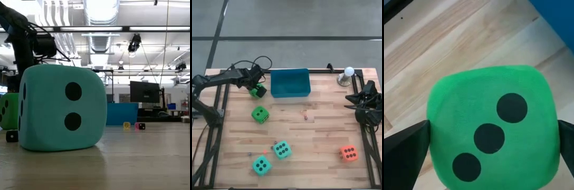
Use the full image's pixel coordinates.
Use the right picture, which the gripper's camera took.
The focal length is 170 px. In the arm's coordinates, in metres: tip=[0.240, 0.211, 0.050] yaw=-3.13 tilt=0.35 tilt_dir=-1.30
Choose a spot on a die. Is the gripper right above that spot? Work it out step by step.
Die: pixel (491, 134)
Where the gripper would land: (493, 126)
Offset right in the image ≈ -0.001 m
Offset up in the image ≈ -0.003 m
Image right, in the arm's axes = (cos(yaw), sin(yaw)) = (cos(-3.13), sin(-3.13)) = (-1.000, -0.012)
Image up, in the arm's axes = (-sin(yaw), cos(yaw)) = (0.012, -1.000)
Move = offset right × image right + offset up × image up = -0.001 × (-1.000, -0.012) + (-0.003) × (0.012, -1.000) = (0.001, 0.003) m
Goal = tip + move = (0.240, 0.211) + (0.001, 0.003) = (0.241, 0.214) m
Distance to move = √(0.001² + 0.003²) = 0.003 m
Lined up (within 0.02 m)? 0.003 < 0.02, so yes
